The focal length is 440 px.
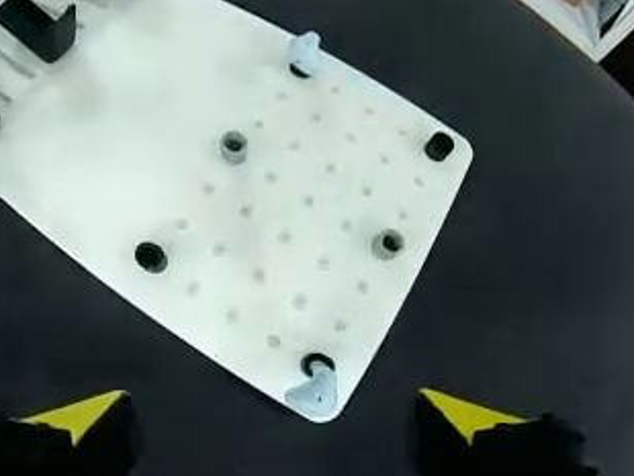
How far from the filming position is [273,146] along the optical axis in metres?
0.196

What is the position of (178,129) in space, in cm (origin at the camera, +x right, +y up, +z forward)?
(-6.3, 5.1, 19.0)

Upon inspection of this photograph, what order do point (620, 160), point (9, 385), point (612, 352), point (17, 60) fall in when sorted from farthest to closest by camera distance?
point (620, 160) → point (612, 352) → point (17, 60) → point (9, 385)

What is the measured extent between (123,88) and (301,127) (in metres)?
0.091

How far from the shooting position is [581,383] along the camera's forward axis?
20.1cm

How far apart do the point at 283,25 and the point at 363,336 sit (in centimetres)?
17.2

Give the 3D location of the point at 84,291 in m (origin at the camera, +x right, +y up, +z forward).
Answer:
(-0.100, -0.023, 0.168)

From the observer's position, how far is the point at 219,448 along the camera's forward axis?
6.40 inches

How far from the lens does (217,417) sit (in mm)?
166

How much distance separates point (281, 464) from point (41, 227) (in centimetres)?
14.9

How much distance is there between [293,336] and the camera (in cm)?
17.5

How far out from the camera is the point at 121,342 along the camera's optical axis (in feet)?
0.545

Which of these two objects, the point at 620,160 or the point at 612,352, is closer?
the point at 612,352

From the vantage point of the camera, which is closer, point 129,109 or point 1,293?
point 1,293

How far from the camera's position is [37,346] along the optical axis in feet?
0.516

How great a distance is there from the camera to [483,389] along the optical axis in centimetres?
19.0

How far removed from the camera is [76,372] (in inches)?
6.24

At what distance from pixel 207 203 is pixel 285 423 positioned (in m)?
0.101

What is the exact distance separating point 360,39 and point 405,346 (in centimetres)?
16.9

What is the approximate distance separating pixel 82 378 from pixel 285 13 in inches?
8.65

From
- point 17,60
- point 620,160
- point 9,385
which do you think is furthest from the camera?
point 620,160

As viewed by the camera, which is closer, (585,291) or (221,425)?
(221,425)

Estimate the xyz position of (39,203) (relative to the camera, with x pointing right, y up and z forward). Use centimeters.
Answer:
(-12.6, 1.7, 16.9)
